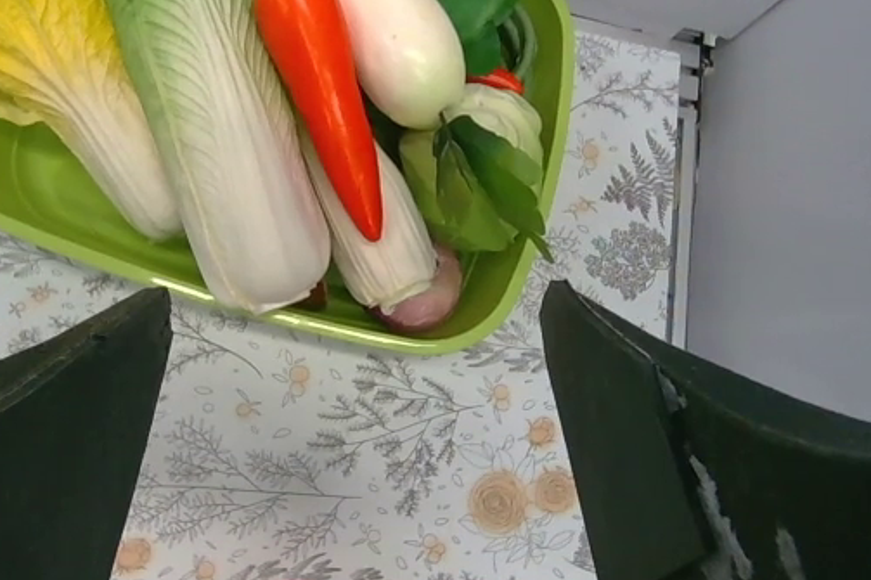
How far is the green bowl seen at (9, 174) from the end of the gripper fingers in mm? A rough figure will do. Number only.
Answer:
362
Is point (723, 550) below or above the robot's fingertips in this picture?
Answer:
below
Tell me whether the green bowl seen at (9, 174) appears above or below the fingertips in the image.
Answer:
above
